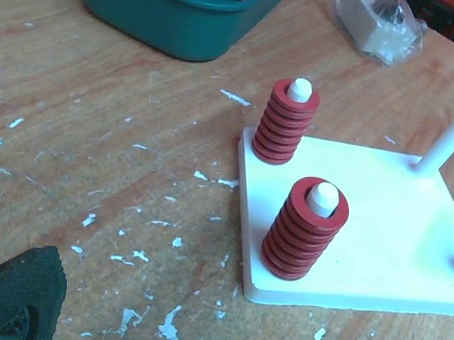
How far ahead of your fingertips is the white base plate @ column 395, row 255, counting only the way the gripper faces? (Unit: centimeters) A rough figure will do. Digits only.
12
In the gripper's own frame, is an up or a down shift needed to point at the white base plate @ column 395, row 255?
down
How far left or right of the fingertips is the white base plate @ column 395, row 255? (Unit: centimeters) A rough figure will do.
8 right
